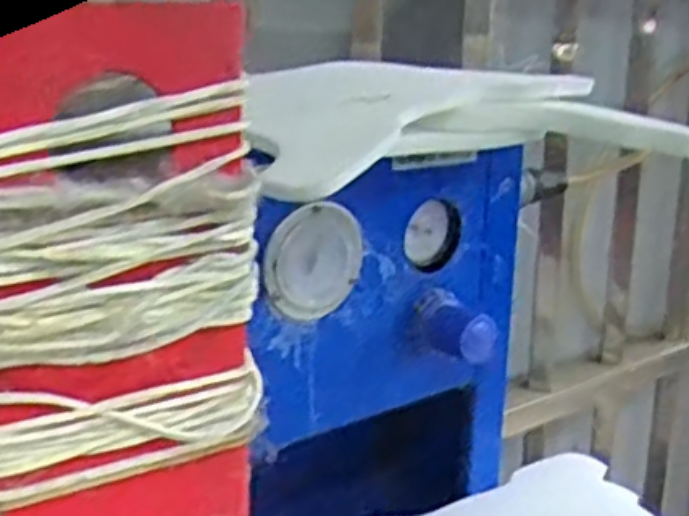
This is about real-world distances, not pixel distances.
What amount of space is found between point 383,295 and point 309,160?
0.124 m

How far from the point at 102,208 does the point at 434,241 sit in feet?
1.191

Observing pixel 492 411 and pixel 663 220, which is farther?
pixel 663 220

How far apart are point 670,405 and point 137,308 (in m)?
0.903

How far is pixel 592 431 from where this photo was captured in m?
0.919

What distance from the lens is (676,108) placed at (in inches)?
36.45

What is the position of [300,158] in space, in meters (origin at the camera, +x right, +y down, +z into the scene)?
(-0.018, -0.041, 0.397)

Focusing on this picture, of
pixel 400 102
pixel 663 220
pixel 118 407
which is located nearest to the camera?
pixel 118 407

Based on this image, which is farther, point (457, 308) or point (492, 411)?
point (492, 411)

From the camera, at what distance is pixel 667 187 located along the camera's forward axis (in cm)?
88.0

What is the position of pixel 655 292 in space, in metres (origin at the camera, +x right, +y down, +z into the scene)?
(0.304, 0.034, 0.923)

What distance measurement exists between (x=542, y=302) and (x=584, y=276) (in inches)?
3.79

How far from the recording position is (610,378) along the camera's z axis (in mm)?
890

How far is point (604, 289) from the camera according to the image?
911mm

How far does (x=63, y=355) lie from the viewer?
0.561 ft

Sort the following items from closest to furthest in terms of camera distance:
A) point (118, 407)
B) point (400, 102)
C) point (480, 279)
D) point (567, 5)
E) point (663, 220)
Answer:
point (118, 407) → point (400, 102) → point (480, 279) → point (567, 5) → point (663, 220)

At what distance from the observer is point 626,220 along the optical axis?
845mm

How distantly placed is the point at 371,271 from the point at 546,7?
34.2cm

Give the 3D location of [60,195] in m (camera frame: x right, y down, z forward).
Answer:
(-0.050, -0.011, 0.171)

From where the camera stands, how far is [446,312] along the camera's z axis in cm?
51.2

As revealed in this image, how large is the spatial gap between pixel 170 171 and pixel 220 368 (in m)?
0.046

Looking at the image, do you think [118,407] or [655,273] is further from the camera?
[655,273]

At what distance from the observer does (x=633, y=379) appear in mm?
927
